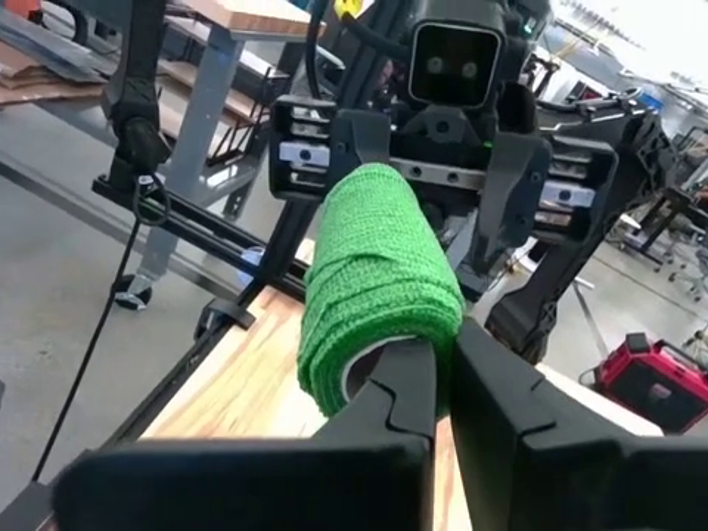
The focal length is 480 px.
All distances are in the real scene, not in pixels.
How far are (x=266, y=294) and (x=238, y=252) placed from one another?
75mm

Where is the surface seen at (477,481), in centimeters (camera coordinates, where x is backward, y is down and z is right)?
(-7.6, 3.5, 2.0)

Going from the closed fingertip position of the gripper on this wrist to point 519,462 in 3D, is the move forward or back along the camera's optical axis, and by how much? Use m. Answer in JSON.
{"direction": "back", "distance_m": 0.050}

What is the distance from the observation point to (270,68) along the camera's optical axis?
160.8 cm

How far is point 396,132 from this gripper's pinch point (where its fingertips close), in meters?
0.156

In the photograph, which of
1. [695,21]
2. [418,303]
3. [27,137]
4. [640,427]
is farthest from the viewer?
[695,21]

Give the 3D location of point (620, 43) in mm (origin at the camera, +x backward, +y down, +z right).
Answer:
(-4684, -2287, 2741)

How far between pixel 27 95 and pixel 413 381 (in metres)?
1.767

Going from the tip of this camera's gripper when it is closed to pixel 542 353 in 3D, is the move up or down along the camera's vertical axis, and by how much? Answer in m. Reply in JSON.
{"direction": "down", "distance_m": 0.109}

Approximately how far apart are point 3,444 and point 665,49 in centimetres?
577.3

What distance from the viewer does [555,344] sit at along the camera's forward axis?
2.771 metres

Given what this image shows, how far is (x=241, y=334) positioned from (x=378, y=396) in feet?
1.799

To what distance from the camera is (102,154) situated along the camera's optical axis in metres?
2.128

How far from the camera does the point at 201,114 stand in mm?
1271

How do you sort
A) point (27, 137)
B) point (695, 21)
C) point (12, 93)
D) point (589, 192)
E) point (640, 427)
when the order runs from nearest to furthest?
point (589, 192) → point (640, 427) → point (12, 93) → point (27, 137) → point (695, 21)

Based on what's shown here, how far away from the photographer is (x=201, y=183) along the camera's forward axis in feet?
5.179

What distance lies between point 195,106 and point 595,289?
359.3 centimetres

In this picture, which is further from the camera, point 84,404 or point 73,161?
point 73,161

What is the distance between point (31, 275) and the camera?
1480mm

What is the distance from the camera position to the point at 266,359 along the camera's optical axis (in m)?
0.579

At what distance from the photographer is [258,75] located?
1.620 meters

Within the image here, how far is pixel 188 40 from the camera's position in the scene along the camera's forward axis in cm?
164.2

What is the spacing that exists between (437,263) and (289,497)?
0.257 feet

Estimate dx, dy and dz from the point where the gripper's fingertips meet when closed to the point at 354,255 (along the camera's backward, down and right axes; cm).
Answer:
(-0.1, -2.0, -1.8)

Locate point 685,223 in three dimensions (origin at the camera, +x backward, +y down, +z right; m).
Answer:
(-4.809, -0.446, 3.523)

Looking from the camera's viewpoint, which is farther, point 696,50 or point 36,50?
point 696,50

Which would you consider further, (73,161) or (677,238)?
(677,238)
